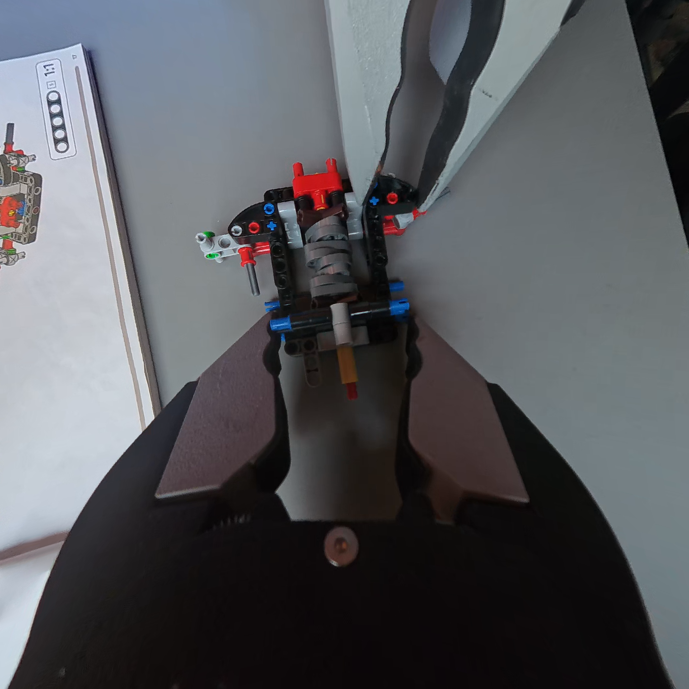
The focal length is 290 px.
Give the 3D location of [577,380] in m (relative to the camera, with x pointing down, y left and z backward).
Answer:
(0.019, -0.122, -0.151)

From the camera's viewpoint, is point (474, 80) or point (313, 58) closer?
point (474, 80)

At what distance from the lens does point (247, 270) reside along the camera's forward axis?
5.57 inches

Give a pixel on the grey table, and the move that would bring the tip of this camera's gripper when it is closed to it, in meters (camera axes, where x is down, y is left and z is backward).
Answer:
(522, 335), offset (0.010, -0.095, -0.001)

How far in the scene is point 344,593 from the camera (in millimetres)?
44

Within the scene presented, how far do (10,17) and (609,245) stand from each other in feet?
1.226

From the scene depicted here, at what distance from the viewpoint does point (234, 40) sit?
0.173m

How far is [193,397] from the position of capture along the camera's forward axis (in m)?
0.085

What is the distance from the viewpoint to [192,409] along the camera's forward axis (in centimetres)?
8.1

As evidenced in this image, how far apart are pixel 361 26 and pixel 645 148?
19.2cm

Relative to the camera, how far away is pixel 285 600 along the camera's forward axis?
0.044m

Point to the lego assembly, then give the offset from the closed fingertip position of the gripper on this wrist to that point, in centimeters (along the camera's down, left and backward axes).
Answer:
(328, 257), offset (-2.3, 0.7, 2.7)

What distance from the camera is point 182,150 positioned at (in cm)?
16.4

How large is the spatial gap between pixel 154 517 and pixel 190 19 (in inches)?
10.40

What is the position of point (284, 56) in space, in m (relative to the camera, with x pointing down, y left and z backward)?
(-0.171, 0.036, -0.172)

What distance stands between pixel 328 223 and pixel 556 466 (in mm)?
116

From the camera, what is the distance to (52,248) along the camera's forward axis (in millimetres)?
152

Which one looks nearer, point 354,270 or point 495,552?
point 495,552

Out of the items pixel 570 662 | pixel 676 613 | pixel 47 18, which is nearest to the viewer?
pixel 570 662

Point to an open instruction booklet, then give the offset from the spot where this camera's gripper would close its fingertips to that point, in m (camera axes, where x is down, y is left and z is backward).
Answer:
(56, 261), offset (-0.029, 0.150, 0.001)
